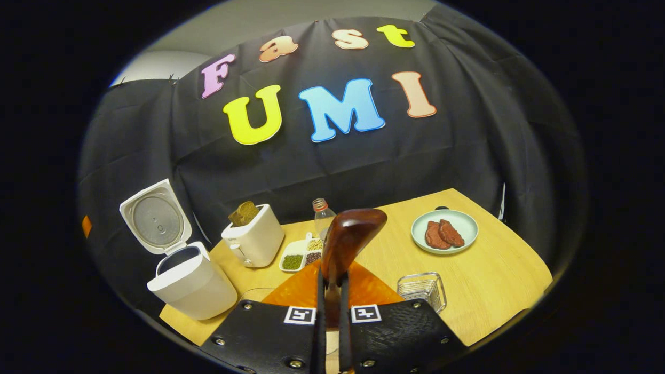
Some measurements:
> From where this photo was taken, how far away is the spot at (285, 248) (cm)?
56.1 cm from the camera.
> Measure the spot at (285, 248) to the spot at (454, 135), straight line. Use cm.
Roughly 99.5 cm.
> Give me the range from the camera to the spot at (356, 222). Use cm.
I'd estimate 8.0 cm.
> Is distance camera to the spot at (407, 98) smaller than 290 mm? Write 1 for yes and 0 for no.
0
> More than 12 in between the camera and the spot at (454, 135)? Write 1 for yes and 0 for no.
1
